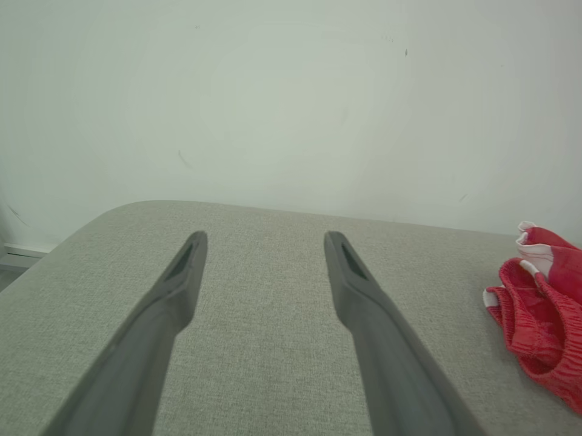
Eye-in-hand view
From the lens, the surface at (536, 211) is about 0.617 meters away.
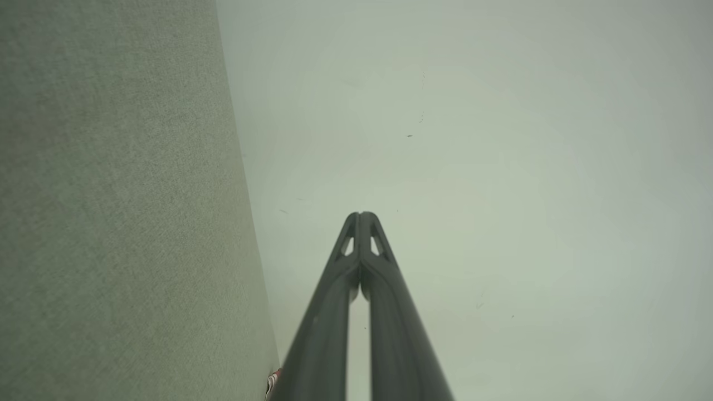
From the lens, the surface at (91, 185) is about 0.133 meters away.
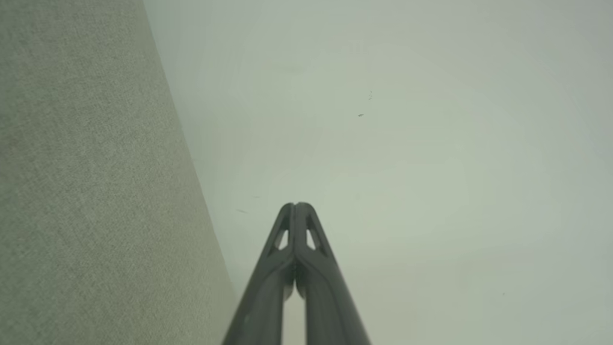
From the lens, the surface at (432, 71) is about 0.457 meters away.
